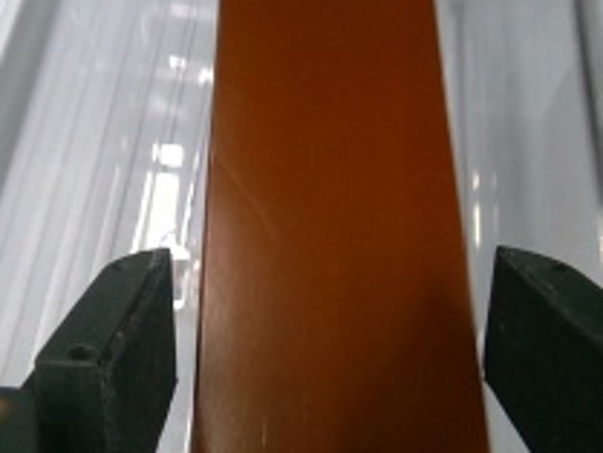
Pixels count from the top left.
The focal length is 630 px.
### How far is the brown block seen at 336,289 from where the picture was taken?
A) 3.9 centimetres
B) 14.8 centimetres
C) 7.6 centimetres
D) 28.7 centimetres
C)

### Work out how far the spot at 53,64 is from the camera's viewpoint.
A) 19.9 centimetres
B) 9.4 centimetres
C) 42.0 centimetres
A)

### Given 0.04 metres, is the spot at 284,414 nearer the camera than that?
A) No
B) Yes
A)

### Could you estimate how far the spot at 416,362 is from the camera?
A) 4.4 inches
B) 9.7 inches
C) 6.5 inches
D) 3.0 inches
D)

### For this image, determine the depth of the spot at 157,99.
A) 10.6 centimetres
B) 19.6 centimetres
B)

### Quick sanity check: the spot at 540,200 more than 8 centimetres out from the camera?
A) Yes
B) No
A)

